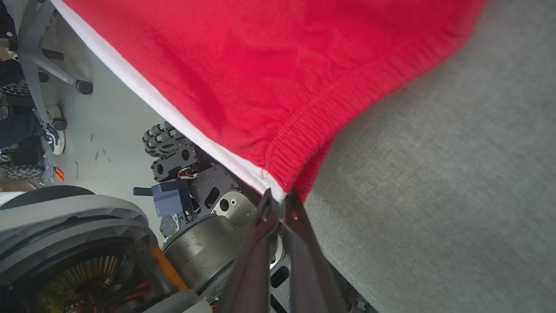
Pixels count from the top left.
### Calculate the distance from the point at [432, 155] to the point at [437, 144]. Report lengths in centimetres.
0.6 centimetres.

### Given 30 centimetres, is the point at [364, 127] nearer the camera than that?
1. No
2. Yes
2

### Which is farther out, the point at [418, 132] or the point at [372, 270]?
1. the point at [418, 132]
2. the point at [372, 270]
2

